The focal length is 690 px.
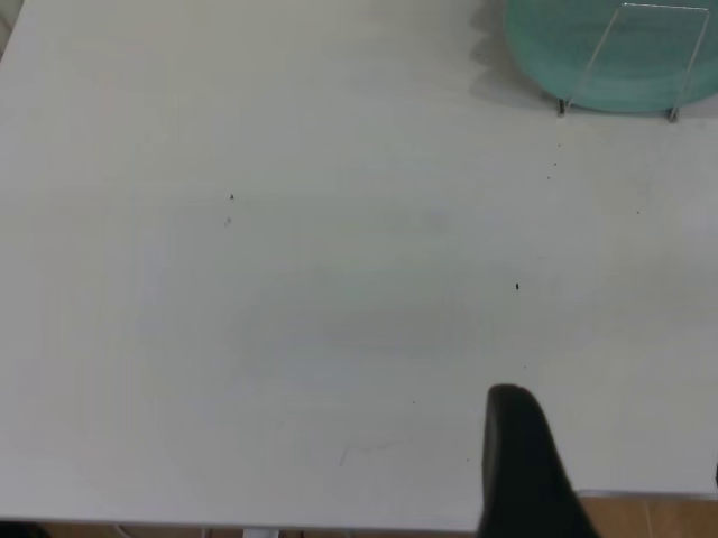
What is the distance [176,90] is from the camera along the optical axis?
22.01 inches

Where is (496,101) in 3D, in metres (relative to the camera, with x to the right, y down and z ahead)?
(0.102, -0.138, 0.542)

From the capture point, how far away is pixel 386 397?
0.44 metres

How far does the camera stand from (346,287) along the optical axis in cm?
47.3

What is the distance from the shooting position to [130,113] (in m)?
0.55

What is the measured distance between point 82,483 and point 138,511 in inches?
1.60

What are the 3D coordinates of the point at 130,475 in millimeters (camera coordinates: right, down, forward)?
(-144, 121, 423)

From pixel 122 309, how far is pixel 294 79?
231mm

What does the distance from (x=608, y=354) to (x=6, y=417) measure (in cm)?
38.8

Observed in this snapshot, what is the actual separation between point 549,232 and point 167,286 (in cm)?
27.0

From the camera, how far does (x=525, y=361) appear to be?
0.44 meters

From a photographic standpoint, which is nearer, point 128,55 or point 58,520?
point 58,520

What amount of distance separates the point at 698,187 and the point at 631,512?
9.41 inches

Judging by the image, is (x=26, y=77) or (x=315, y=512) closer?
(x=315, y=512)

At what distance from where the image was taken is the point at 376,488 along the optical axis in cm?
41.3

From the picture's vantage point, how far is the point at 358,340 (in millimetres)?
456

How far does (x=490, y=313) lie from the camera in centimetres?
46.0

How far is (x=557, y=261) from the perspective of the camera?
476mm

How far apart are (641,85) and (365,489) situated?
35.6 cm

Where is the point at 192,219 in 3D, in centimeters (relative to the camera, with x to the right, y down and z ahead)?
(-12.7, -4.3, 50.3)

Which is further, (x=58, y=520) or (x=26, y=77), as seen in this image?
(x=26, y=77)
